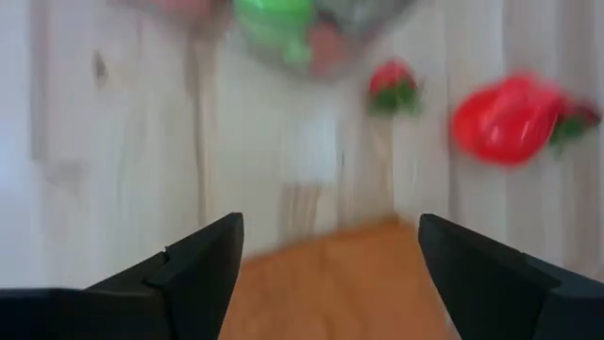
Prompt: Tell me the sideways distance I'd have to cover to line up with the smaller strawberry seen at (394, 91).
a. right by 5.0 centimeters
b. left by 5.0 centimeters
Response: a

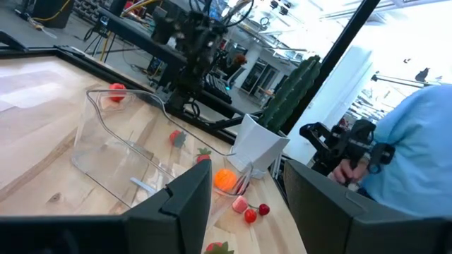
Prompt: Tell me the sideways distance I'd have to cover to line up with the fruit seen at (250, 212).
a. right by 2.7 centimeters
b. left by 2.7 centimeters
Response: a

